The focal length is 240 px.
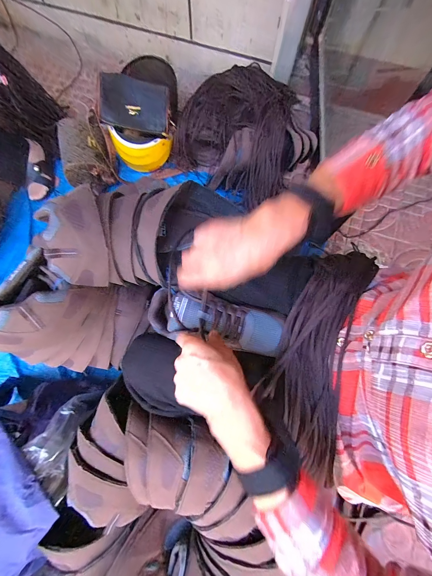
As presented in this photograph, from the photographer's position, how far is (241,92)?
801mm

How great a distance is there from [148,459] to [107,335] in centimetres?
20.9

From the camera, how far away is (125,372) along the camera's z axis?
1.301 ft

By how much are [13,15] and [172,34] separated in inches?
27.20

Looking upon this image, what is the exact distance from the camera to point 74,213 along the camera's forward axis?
33.6 cm

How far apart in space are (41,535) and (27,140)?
1.09 m

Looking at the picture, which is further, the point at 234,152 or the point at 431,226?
the point at 431,226

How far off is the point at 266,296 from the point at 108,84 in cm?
82.2

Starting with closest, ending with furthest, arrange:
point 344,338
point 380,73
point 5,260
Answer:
1. point 344,338
2. point 5,260
3. point 380,73

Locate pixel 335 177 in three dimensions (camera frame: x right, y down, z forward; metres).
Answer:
(0.126, -0.116, 0.250)

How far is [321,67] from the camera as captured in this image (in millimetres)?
994

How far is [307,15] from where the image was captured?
83.4 centimetres

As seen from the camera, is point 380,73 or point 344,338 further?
point 380,73

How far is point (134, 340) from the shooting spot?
1.384 feet

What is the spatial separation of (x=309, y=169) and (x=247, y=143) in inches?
11.72

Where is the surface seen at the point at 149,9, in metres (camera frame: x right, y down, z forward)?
(-0.251, -1.055, 0.901)

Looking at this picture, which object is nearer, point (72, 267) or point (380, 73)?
point (72, 267)

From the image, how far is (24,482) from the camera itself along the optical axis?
398 mm

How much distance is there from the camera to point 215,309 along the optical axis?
1.229 ft

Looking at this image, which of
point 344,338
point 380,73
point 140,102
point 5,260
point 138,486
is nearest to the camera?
point 344,338

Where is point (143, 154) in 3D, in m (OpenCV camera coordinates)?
(-0.248, -0.454, 0.809)

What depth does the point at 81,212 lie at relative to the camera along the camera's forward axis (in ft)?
1.12

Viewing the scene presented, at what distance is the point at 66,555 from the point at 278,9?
1548mm
